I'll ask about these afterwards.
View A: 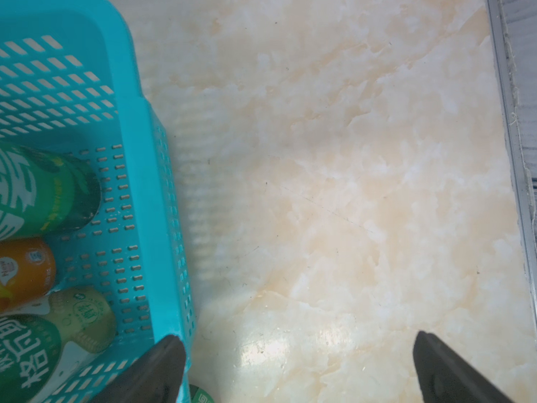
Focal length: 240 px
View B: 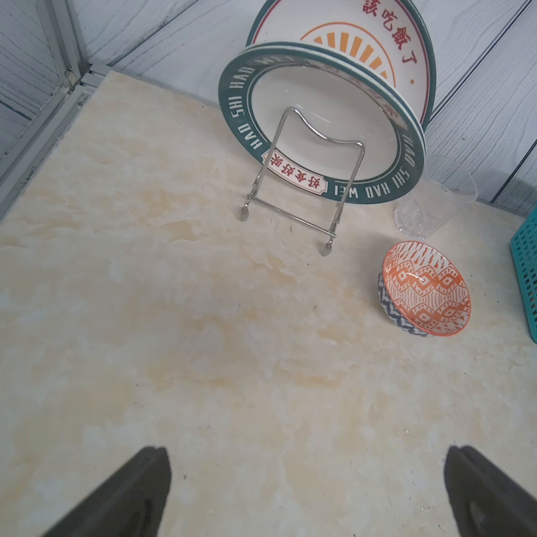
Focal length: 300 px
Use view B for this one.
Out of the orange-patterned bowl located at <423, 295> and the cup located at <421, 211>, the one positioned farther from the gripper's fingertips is the cup.
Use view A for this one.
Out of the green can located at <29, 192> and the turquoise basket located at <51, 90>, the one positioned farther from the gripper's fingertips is the turquoise basket.
